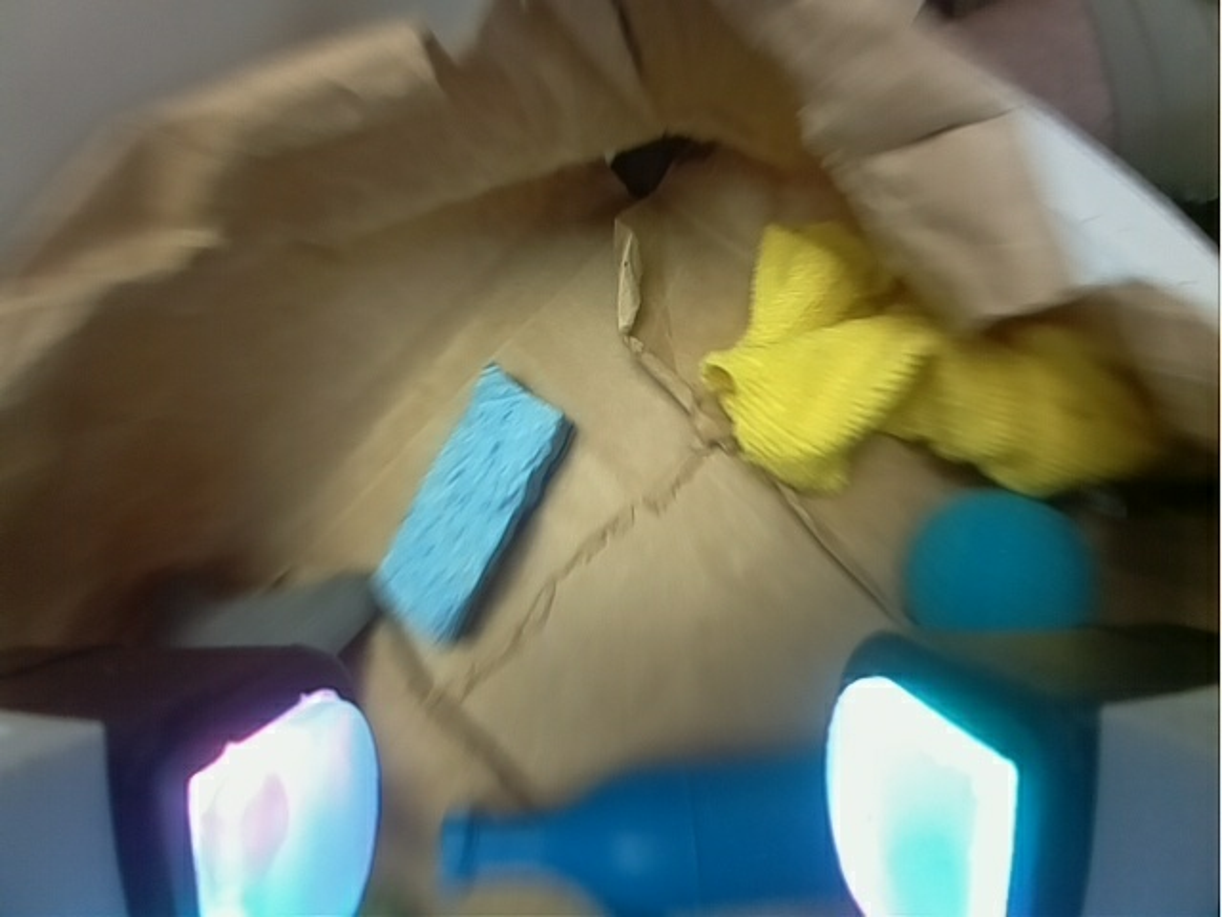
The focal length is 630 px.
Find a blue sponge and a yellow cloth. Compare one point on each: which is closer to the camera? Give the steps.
Blue sponge: pixel (470, 503), depth ≈ 16.3 cm
Yellow cloth: pixel (900, 383), depth ≈ 13.7 cm
Depths: 13.7 < 16.3
Closer to the camera: yellow cloth
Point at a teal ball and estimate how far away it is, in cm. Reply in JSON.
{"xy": [999, 562], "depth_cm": 13.3}
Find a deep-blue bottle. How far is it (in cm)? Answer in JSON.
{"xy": [650, 843], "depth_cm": 13.2}
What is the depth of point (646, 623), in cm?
17.1
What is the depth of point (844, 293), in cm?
16.0
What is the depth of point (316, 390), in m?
0.182
